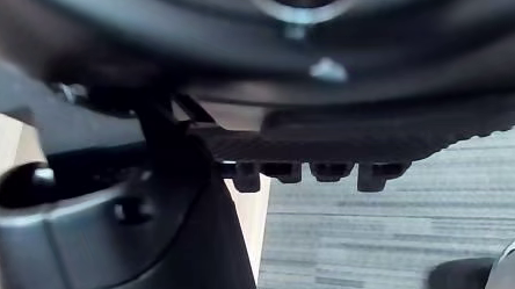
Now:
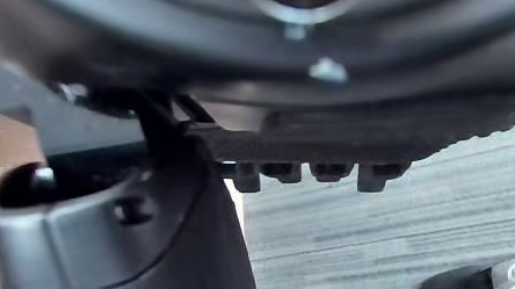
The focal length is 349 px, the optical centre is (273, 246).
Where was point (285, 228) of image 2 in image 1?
[312, 187]
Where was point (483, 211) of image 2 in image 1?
out of view
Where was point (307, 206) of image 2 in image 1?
hidden
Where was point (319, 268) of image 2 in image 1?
[338, 233]
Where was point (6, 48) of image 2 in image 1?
on the gripper
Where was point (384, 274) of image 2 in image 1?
[402, 250]
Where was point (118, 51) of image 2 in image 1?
on the gripper
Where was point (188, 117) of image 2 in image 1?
on the gripper
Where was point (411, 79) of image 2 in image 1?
on the gripper
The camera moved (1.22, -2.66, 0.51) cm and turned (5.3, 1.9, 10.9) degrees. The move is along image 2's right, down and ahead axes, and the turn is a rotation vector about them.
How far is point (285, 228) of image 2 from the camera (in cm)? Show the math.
Same point in image 1: (312, 187)
Lens distortion: small
Corrected for the turn = (312, 187) rotated by (-5.3, -1.9, -10.9) degrees = (291, 215)
Parallax in y = 215 - 228 = -13 px
Pixels from centre = 215 - 246 = -31 px
Depth = (focal length * move down - pixels from centre * move ahead) / parallax = (349 * (-2.66) - (-31) * 0.51) / (-13) = (-928.34 - (-15.81)) / (-13) = -912.53 / (-13) = 70.2 cm
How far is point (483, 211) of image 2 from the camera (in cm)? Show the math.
Same point in image 1: out of view, so can't triangulate
Estimated depth ~ 56.3 cm
